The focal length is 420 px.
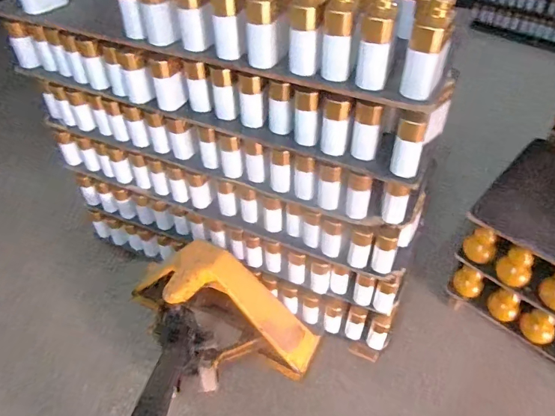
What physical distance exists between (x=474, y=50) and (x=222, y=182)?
1230 millimetres

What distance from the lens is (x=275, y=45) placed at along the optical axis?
807mm

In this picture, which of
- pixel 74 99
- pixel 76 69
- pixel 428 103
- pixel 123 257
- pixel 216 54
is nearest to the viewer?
pixel 428 103

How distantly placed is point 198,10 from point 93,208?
3.104 ft

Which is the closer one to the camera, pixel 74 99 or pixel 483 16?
pixel 74 99

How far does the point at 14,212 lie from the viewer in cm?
152.3

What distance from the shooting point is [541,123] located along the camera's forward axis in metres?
1.606

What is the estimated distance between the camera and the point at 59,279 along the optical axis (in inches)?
60.74

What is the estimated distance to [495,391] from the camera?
4.509ft

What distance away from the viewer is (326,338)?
4.401 feet

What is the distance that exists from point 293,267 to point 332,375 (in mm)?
364

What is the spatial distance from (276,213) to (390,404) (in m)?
0.710

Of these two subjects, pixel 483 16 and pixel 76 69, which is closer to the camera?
pixel 76 69

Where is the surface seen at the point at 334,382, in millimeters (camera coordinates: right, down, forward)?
(177, 529, 1311)

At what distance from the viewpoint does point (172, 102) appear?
3.435ft

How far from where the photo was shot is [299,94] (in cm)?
86.0

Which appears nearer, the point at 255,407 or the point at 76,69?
the point at 76,69

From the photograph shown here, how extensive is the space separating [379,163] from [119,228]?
1006 mm

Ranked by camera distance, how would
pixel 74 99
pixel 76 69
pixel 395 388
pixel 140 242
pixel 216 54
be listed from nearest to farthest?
pixel 216 54, pixel 76 69, pixel 74 99, pixel 395 388, pixel 140 242

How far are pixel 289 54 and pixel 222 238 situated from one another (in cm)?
69.1

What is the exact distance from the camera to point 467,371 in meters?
1.419

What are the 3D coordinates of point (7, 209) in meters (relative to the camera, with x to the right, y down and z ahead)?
(-0.934, 0.001, 1.510)

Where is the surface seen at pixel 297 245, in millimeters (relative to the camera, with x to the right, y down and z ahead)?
(60, 102, 1194)
